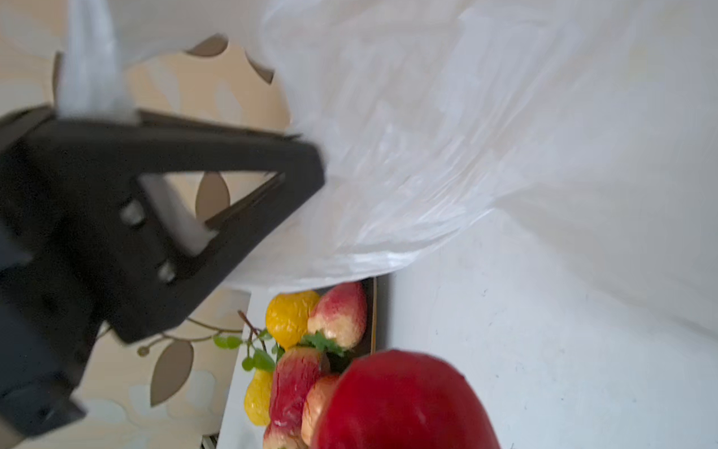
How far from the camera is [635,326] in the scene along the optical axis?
17.4cm

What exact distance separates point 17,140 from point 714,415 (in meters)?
0.259

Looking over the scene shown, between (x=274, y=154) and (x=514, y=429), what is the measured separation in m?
0.200

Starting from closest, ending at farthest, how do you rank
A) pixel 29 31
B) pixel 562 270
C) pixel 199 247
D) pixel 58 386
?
pixel 58 386 → pixel 199 247 → pixel 562 270 → pixel 29 31

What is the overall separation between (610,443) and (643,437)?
1.6cm

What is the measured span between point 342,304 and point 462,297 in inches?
4.41

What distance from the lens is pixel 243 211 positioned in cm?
15.4

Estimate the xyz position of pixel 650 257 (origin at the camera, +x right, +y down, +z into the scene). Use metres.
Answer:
(0.148, 0.016, 0.176)

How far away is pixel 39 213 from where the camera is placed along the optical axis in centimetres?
11.0

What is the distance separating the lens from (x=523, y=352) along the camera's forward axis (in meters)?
0.222

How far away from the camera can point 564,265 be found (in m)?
0.214

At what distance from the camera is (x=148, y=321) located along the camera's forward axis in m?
0.139

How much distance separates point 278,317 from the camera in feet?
1.304

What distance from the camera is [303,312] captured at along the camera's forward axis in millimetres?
396

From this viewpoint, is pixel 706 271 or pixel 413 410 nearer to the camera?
pixel 413 410

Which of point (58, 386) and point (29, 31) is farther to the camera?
point (29, 31)

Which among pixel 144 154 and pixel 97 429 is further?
pixel 97 429

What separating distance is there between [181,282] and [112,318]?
24 mm

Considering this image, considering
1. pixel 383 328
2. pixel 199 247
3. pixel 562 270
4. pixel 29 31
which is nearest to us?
pixel 199 247

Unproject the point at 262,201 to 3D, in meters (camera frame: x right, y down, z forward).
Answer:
(-0.035, -0.007, 0.151)

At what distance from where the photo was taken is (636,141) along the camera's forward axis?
0.648 ft

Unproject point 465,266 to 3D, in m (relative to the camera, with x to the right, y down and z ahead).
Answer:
(0.083, 0.030, 0.282)

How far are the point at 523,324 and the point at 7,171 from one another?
236 millimetres
